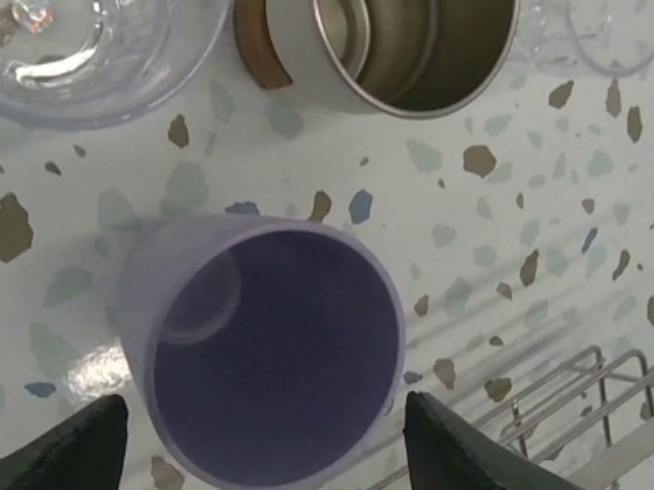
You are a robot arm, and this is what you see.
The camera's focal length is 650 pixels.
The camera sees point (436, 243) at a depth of 32.4 centimeters.
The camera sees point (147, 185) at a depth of 25.4 centimeters.
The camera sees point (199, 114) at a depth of 26.0 centimeters.
